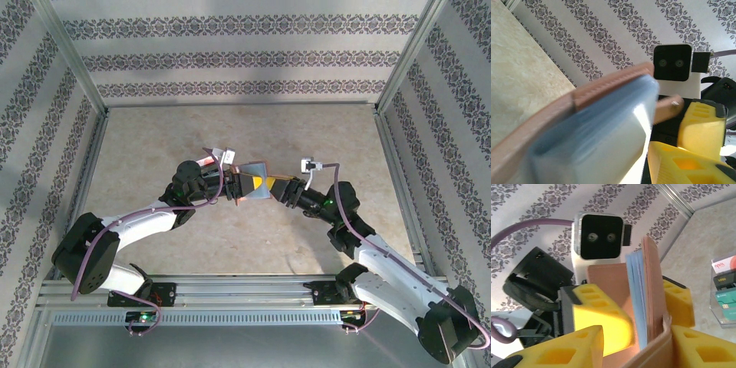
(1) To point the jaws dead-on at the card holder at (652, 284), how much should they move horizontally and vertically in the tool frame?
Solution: Right: 0.3 in, up: 0.7 in
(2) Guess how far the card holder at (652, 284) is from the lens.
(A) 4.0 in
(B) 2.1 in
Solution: A
